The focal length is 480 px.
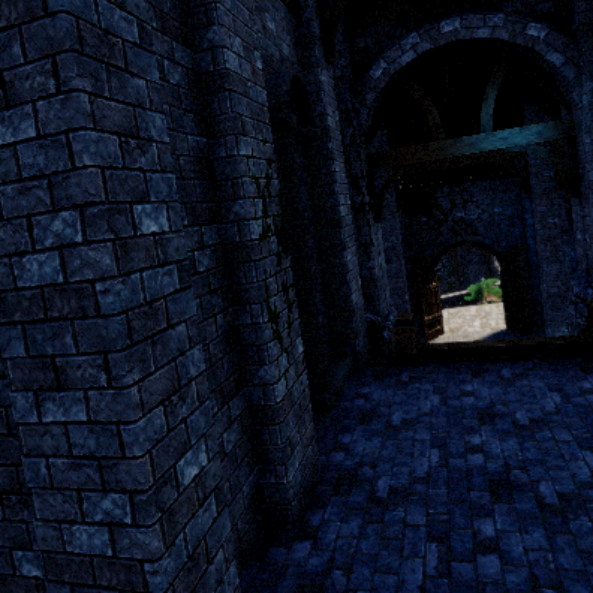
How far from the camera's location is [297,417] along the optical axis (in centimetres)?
490

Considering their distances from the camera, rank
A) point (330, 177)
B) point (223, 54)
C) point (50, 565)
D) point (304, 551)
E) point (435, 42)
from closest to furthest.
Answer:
point (50, 565)
point (223, 54)
point (304, 551)
point (330, 177)
point (435, 42)

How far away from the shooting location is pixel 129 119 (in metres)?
2.59

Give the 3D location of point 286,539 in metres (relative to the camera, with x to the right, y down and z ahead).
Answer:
(-0.09, 2.11, 4.50)

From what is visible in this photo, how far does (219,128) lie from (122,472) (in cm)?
277

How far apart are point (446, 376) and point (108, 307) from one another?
20.4 ft

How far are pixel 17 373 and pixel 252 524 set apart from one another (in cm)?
260

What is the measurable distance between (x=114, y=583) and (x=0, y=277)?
175 centimetres

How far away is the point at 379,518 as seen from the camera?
4587 millimetres

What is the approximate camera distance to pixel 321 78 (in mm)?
7357

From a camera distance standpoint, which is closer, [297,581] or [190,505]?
[190,505]

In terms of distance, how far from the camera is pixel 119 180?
2484 mm

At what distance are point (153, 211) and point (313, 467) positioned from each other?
3534 millimetres

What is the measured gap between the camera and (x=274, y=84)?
5632mm

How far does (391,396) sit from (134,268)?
211 inches

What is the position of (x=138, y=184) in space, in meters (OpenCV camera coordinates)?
(-0.89, -0.64, 2.64)

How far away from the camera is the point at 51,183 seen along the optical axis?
2.37m

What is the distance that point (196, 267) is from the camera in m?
3.78

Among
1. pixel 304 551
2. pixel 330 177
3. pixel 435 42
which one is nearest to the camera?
pixel 304 551

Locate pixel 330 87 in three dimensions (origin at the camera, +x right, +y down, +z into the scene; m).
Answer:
(0.58, -3.61, 7.88)

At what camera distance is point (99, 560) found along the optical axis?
277 centimetres

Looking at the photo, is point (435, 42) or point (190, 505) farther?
point (435, 42)

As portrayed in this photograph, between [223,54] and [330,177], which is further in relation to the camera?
[330,177]
